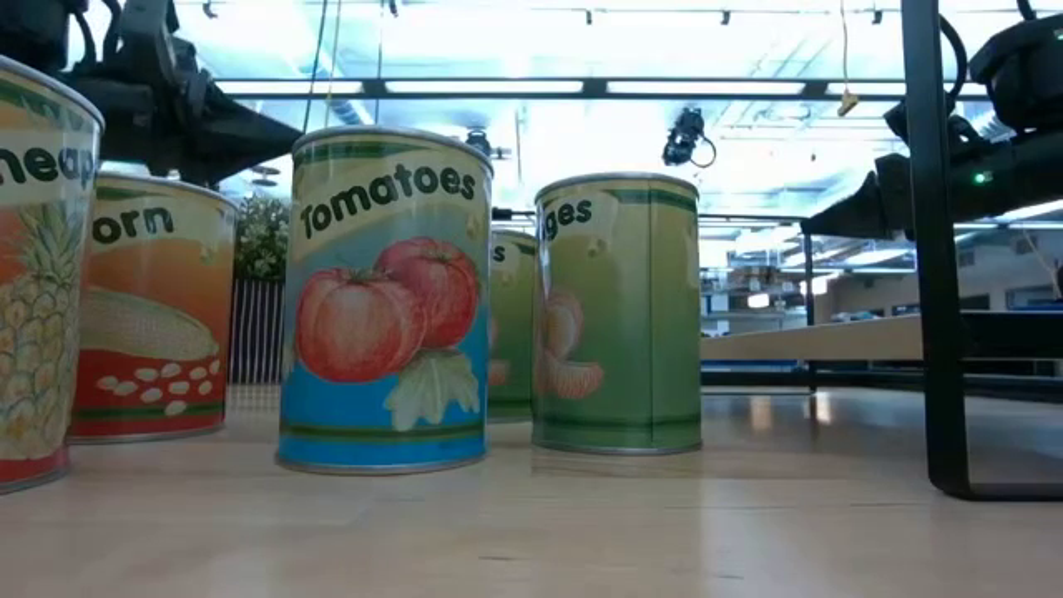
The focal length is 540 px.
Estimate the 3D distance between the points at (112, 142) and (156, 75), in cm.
7.4
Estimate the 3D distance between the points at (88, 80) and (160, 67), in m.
0.08
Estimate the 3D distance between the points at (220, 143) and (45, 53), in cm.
13.0
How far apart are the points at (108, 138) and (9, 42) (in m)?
0.08
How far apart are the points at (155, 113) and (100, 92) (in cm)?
3.4
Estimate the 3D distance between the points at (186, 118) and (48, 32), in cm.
10.3
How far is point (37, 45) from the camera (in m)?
0.37
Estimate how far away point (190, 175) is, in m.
0.41
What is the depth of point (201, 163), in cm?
39.9
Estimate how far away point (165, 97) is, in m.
0.37
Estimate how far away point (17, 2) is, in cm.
35.2
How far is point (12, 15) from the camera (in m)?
0.35
